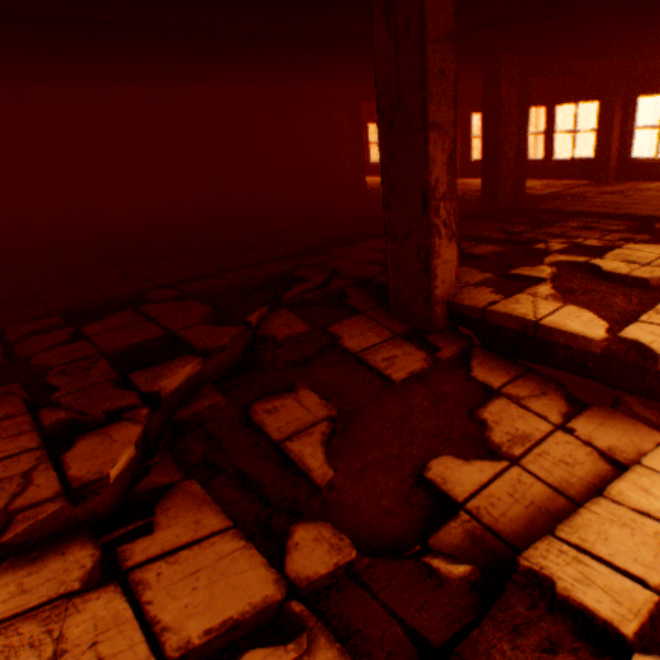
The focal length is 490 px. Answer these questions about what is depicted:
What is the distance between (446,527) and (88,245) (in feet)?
28.1

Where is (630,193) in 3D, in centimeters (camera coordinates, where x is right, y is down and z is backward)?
(630, -286, -950)

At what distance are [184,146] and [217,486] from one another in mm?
9057

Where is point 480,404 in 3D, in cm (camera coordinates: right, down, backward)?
(121, 59, -375)

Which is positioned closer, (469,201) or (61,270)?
(61,270)

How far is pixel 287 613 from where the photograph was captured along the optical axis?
6.76 ft

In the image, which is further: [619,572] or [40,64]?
[40,64]

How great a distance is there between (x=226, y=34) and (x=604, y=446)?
5780 mm

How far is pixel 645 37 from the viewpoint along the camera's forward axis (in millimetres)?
7182

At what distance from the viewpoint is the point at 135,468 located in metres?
2.95

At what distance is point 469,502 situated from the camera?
9.29ft

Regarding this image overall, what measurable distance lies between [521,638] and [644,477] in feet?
5.06

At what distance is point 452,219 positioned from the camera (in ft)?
14.2

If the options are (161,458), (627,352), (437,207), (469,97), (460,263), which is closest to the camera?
(161,458)

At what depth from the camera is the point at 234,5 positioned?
14.8 ft

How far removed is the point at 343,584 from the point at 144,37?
5861 millimetres

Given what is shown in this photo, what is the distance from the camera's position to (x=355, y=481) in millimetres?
3084

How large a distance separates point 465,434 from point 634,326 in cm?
160

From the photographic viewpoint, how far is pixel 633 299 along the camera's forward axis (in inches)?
169

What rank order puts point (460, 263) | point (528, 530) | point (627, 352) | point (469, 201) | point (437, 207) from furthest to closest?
point (469, 201)
point (460, 263)
point (437, 207)
point (627, 352)
point (528, 530)

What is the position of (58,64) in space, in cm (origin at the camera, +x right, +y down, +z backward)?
(-359, -357, -690)

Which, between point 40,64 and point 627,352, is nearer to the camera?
point 627,352

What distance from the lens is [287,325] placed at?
4700 mm
